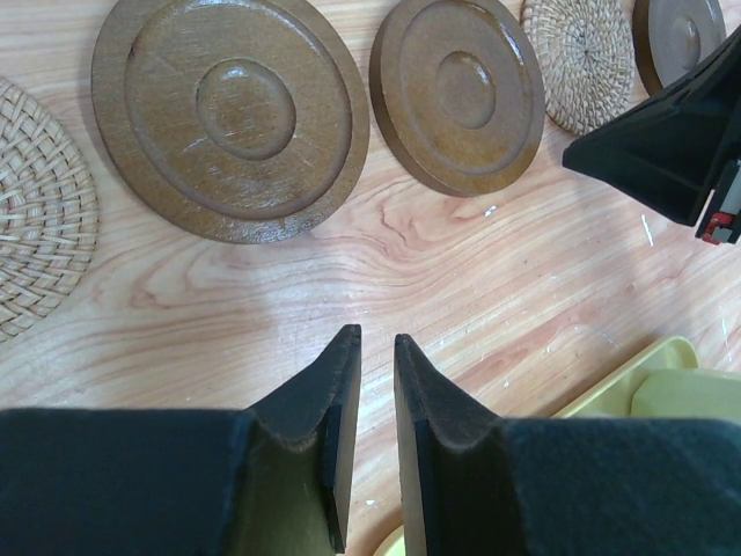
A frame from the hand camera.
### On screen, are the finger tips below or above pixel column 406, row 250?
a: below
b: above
a

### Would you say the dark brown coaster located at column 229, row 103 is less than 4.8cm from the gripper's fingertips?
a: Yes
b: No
b

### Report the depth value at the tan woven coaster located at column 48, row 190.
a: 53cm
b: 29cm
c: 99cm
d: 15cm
d

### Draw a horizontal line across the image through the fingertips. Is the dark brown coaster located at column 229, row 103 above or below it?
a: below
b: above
b

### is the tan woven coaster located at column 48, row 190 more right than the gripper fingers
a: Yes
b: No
b

